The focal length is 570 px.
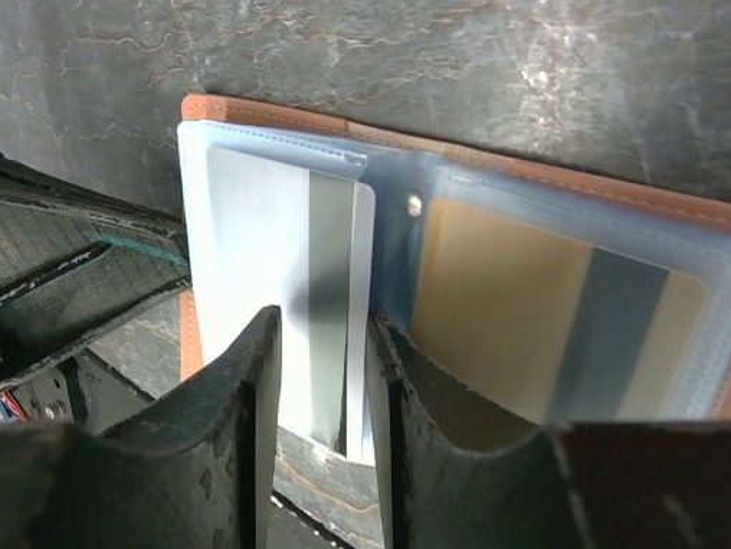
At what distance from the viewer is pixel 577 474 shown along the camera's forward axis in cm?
3.4

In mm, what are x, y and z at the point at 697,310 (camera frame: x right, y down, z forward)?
(60, 6, 105)

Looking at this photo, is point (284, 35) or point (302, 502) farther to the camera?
point (302, 502)

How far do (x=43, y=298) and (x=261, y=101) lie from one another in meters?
0.090

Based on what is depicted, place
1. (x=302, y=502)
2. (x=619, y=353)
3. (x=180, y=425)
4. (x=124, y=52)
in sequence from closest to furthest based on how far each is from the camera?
(x=180, y=425), (x=619, y=353), (x=124, y=52), (x=302, y=502)

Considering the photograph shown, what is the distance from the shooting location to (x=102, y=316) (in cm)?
17.2

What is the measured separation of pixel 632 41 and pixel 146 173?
162 millimetres

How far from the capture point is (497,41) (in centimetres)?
11.3

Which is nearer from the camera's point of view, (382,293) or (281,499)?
(382,293)

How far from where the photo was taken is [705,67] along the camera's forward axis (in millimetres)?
96

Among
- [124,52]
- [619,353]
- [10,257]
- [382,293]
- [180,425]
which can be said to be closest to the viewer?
[180,425]

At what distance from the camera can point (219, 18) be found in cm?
15.3

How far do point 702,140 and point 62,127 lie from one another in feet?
0.739

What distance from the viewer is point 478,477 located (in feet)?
0.159

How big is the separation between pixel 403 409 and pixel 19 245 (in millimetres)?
134

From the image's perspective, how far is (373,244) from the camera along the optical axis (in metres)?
0.135

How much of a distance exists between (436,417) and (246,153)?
92 millimetres

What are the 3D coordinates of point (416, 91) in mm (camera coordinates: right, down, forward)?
(11, -41, 127)

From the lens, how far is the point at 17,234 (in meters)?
0.160

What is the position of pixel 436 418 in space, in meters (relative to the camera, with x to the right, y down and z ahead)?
(0.010, 0.020, 0.080)

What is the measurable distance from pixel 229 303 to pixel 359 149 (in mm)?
66

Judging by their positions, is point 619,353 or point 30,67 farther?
point 30,67

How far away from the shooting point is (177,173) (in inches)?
7.45
